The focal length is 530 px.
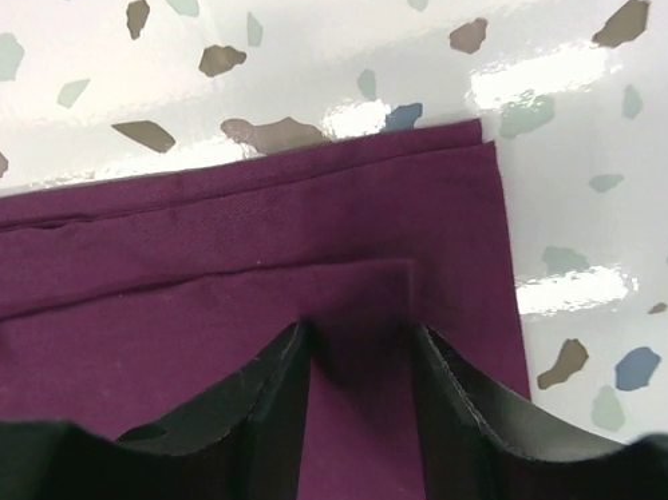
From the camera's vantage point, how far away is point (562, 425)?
2.93 inches

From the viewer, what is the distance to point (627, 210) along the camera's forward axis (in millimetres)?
142

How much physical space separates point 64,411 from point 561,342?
0.162m

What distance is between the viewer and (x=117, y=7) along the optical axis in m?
0.147

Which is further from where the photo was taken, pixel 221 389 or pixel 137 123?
pixel 137 123

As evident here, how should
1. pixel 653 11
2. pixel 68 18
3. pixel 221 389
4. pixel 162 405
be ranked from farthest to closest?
pixel 162 405 > pixel 68 18 > pixel 653 11 > pixel 221 389

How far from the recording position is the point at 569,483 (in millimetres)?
42

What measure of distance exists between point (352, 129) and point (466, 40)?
0.123 ft

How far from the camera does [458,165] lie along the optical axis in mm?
143

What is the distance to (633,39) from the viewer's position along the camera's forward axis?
131 mm

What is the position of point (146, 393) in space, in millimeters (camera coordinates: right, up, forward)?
(-60, -46, 171)

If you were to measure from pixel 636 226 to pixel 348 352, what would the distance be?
9.1 centimetres

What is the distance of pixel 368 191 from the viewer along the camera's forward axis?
14.8 cm

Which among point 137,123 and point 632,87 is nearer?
point 632,87

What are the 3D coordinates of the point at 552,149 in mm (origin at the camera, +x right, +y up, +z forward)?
(59, 28, 141)

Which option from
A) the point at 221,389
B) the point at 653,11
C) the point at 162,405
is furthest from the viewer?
the point at 162,405

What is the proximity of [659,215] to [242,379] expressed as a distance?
12.1 centimetres

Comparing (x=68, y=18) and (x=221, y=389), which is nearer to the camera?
(x=221, y=389)

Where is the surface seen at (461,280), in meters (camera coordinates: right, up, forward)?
(0.037, -0.009, 0.152)

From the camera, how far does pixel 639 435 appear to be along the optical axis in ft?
0.106

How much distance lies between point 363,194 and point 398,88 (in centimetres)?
3.0

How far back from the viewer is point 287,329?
0.139 m

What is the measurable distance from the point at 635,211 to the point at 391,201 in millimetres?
68
